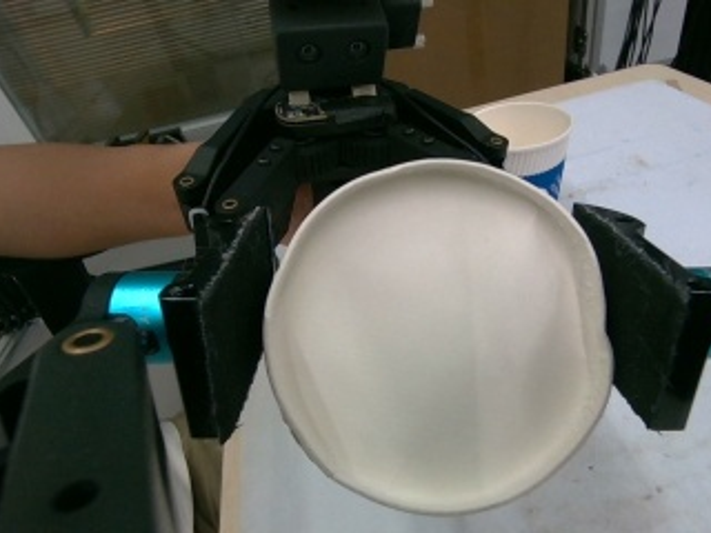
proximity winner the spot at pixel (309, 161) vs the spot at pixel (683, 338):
spot at pixel (683, 338)
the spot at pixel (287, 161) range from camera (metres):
0.179
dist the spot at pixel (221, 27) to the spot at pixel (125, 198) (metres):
1.849
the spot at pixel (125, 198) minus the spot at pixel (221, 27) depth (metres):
-1.575
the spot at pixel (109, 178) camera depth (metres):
0.361
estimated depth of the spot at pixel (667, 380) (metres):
0.074
